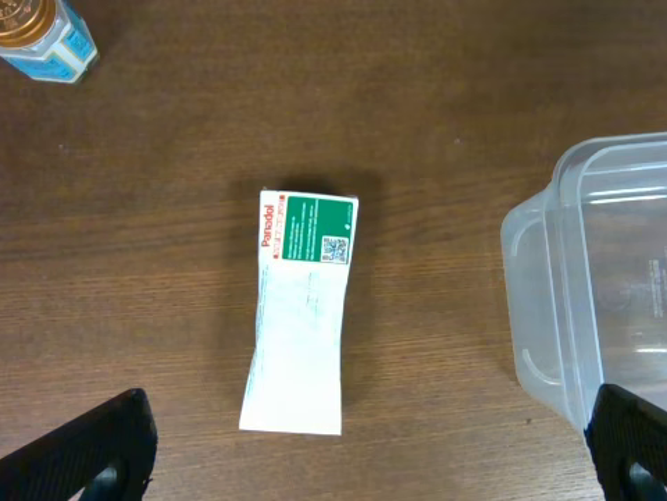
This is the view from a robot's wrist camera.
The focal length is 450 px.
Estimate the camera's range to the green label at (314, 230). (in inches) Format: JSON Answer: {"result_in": 9.2}
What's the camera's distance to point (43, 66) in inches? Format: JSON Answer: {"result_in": 9.9}
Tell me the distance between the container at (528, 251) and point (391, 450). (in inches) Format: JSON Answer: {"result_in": 5.5}
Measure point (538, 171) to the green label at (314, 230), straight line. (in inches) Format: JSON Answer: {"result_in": 5.6}
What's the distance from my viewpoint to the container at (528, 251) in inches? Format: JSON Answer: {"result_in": 10.2}
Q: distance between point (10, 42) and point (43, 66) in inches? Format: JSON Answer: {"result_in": 0.8}
